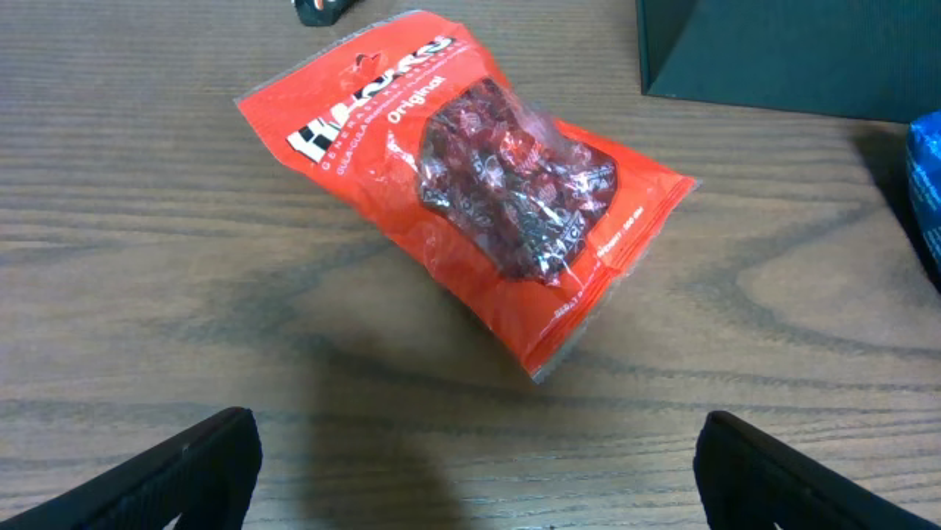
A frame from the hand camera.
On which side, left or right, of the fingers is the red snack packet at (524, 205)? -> Right.
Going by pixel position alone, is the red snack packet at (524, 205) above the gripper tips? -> Yes.
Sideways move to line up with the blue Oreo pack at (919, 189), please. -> Right 20.4 centimetres.
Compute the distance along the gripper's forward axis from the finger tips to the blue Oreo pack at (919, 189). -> 13.9 centimetres.
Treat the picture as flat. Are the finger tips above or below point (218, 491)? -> Above.
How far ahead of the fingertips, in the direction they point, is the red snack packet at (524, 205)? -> 10.0 centimetres.
